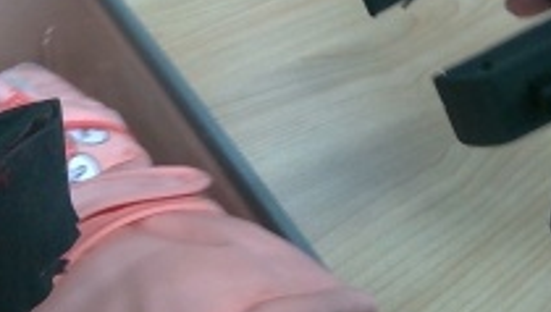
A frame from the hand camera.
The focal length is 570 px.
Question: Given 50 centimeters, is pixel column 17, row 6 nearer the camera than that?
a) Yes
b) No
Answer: a

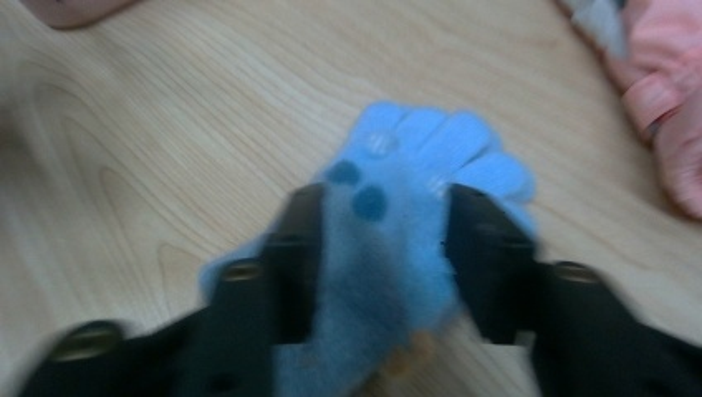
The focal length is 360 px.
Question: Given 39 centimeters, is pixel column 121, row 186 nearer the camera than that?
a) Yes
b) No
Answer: a

